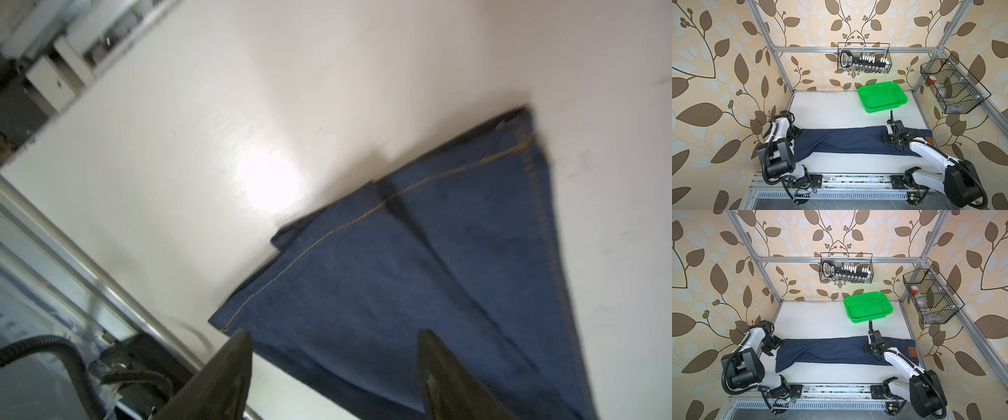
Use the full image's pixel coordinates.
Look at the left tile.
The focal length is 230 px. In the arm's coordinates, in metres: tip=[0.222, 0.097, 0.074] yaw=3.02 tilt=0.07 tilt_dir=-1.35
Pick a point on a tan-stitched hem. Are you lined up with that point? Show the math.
Tan-stitched hem: pixel (384, 204)
Where the gripper would land: (335, 247)
Gap right in the picture ≈ 0.031 m
Gap up in the picture ≈ 0.030 m
Picture right, in the arm's axes = (cos(yaw), sin(yaw)) = (cos(3.02), sin(3.02)) = (-0.993, 0.121)
Picture up, in the arm's axes = (-sin(yaw), cos(yaw)) = (-0.121, -0.993)
Move = gap right × picture right + gap up × picture up = 0.031 × (-0.993, 0.121) + 0.030 × (-0.121, -0.993) = (-0.034, -0.026) m
Goal = tip + move = (0.222, 0.097) + (-0.034, -0.026) = (0.188, 0.071) m
Distance to move = √((-0.034)² + (-0.026)²) = 0.043 m
Lined up (within 0.02 m)? 0.043 ≥ 0.02, so no
